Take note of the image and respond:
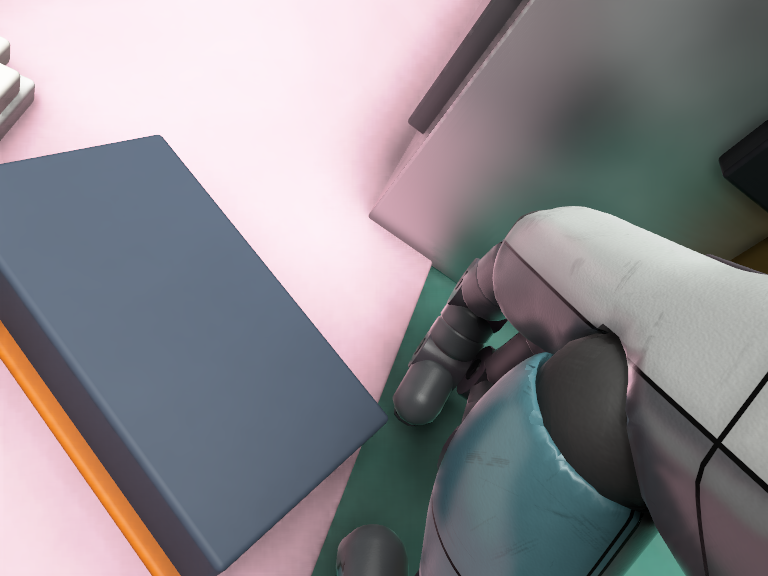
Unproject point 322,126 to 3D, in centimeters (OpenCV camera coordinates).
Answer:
(-3.2, -8.5, 29.5)

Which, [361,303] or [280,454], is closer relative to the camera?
[280,454]

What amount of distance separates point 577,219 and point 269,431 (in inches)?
3.94

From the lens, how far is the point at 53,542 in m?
0.142

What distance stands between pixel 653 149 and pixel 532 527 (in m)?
0.168

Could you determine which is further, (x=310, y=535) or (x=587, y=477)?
(x=310, y=535)

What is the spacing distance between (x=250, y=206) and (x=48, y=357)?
10.9cm

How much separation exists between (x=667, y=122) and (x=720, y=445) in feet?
0.548

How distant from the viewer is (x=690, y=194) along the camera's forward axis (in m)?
0.218

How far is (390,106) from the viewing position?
1.117 ft

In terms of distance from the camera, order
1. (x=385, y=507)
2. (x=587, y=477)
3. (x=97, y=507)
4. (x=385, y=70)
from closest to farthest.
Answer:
(x=587, y=477) < (x=97, y=507) < (x=385, y=507) < (x=385, y=70)

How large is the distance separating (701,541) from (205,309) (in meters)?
0.139

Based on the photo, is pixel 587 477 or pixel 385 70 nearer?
pixel 587 477

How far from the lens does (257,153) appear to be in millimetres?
259

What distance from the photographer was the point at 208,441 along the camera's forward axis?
0.148 m

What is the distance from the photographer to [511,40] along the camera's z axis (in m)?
0.201

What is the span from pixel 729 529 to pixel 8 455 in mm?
162

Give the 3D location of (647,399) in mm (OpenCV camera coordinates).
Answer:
(38, 16, 81)

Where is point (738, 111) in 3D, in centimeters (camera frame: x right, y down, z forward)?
(12.3, -6.1, 19.4)

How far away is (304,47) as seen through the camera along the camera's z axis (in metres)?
0.329

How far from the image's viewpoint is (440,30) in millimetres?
441

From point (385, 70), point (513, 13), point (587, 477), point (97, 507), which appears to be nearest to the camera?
point (587, 477)

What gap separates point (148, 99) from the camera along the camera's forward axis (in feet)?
0.798
